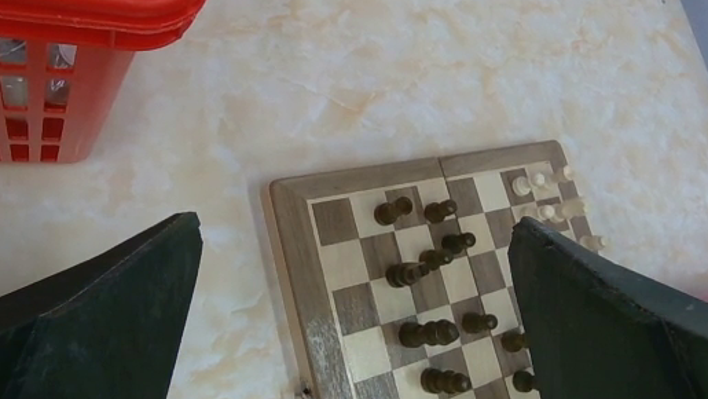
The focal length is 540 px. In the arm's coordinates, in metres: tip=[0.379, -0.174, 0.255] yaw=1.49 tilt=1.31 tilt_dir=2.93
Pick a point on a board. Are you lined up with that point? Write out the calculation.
Board: pixel (333, 251)
Where the gripper would land if lowered straight down: (200, 323)
Error right in the image ≈ 0.081 m
Error up in the image ≈ 0.050 m
Image right, in the arm's axes = (cos(yaw), sin(yaw)) = (cos(1.49), sin(1.49)) = (0.081, 0.997)
Image up, in the arm's axes = (-sin(yaw), cos(yaw)) = (-0.997, 0.081)
Move = error right × image right + error up × image up = 0.081 × (0.081, 0.997) + 0.050 × (-0.997, 0.081) = (-0.043, 0.085) m
Goal = tip + move = (0.379, -0.174) + (-0.043, 0.085) = (0.336, -0.089) m
Length of the move = √((-0.043)² + 0.085²) = 0.095 m
Lined up (within 0.02 m)? 0.095 ≥ 0.02, so no
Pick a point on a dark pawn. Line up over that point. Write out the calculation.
Dark pawn: pixel (433, 333)
Where the gripper would land if lowered straight down: (200, 323)
Error right in the image ≈ 0.135 m
Error up in the image ≈ -0.006 m
Image right, in the arm's axes = (cos(yaw), sin(yaw)) = (cos(1.49), sin(1.49)) = (0.081, 0.997)
Image up, in the arm's axes = (-sin(yaw), cos(yaw)) = (-0.997, 0.081)
Move = error right × image right + error up × image up = 0.135 × (0.081, 0.997) + (-0.006) × (-0.997, 0.081) = (0.017, 0.134) m
Goal = tip + move = (0.379, -0.174) + (0.017, 0.134) = (0.396, -0.040) m
Length of the move = √(0.017² + 0.134²) = 0.135 m
Lined up to begin with (within 0.02 m)? 0.135 ≥ 0.02, so no
